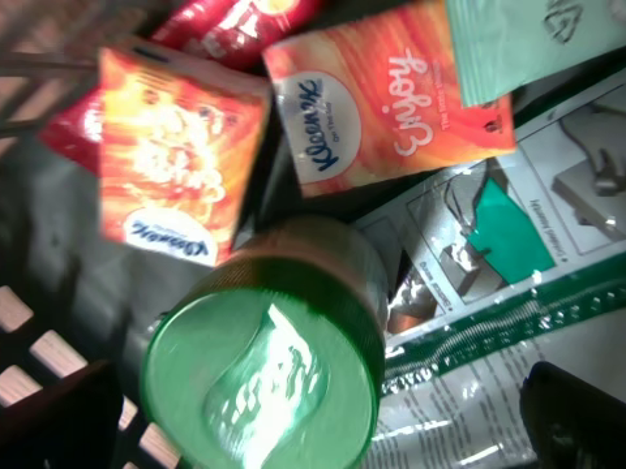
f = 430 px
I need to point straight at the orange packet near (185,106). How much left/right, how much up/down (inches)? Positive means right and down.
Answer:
[-2, -2]
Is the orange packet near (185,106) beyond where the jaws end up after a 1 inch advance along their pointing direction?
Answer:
yes
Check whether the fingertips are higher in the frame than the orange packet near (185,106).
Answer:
no
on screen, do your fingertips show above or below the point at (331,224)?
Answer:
below
